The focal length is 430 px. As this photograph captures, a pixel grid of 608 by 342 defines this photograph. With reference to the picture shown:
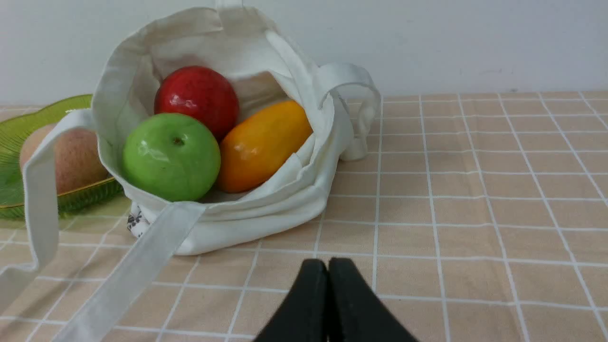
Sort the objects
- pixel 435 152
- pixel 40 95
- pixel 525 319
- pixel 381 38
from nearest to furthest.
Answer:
pixel 525 319 < pixel 435 152 < pixel 381 38 < pixel 40 95

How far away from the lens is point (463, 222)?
36.7 cm

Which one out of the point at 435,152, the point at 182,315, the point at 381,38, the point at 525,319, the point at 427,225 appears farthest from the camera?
the point at 381,38

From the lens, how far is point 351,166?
0.456 metres

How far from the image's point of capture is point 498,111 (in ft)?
1.716

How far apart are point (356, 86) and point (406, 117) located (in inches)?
4.04

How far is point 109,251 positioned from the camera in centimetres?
38.2

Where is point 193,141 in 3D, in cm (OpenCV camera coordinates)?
(-9.8, -3.1, 35.3)

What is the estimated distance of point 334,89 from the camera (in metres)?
0.388

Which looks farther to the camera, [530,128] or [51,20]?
[51,20]

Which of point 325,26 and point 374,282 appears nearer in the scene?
point 374,282

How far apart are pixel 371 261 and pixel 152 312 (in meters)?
0.169

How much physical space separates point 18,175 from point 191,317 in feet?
1.141

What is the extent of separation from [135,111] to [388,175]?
250mm

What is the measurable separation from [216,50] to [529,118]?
0.358 metres

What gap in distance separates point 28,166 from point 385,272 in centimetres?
28.6

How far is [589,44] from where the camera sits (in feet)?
1.684

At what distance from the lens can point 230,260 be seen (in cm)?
35.8

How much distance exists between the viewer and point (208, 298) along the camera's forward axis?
32.7 centimetres

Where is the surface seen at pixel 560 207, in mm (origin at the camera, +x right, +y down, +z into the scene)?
(211, 25, 370)

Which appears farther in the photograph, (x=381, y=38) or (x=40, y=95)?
(x=40, y=95)

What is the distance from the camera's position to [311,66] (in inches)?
15.19

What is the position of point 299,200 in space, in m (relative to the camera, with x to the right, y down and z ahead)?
(-0.010, 0.017, 0.342)
